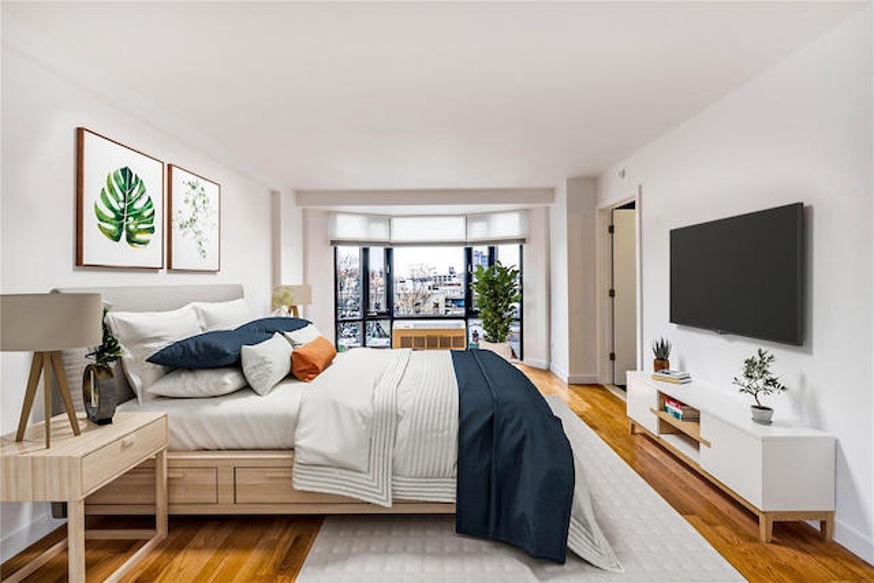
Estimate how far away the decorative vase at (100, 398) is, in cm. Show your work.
Opposite edges: (100, 364), (100, 425)
Real size ≈ 27.3 cm
Size in pixels = 425 − 364 = 61 px
Focal length ≈ 450 px
Depth = focal length × real size / size in pixels = 450 × 27.3 / 61 = 201.4 cm
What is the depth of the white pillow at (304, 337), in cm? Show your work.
Opposite edges: (288, 340), (317, 328)
Real size ≈ 23.4 cm
Size in pixels = √((317 − 288)² + (340 − 328)²) = 31 px
Depth = focal length × real size / size in pixels = 450 × 23.4 / 31 = 339.7 cm
